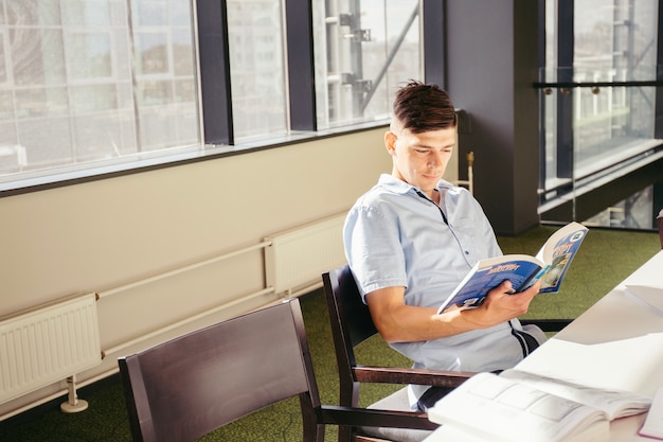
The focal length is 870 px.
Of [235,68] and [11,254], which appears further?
[235,68]

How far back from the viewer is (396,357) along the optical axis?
383cm

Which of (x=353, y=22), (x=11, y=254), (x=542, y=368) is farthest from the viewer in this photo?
(x=353, y=22)

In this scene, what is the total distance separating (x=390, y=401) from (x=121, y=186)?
184 cm

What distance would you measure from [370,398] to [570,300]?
1.64 metres

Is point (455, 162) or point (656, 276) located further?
point (455, 162)

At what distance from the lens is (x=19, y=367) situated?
312cm

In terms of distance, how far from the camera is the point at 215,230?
4098 mm

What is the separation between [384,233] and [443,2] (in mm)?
4356

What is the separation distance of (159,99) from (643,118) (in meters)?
3.66

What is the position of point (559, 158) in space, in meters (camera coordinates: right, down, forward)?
(1.68, -0.46, 6.45)

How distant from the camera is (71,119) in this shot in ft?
11.9

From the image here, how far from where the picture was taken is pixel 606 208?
6.31 metres

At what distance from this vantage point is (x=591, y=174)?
6.36 m

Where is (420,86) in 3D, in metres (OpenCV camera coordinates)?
(0.22, -0.33, 2.17)

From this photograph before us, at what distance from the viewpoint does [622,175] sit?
624 centimetres

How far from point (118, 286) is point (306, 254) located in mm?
1258

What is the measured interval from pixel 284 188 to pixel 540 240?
2.29 metres

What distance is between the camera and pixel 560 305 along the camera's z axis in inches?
178

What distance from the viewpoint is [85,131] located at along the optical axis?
372 cm

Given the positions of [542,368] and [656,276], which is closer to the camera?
[542,368]

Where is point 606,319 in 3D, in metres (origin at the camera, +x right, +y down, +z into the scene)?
(0.63, 0.23, 2.01)

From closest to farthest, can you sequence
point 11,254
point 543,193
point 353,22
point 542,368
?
1. point 542,368
2. point 11,254
3. point 353,22
4. point 543,193
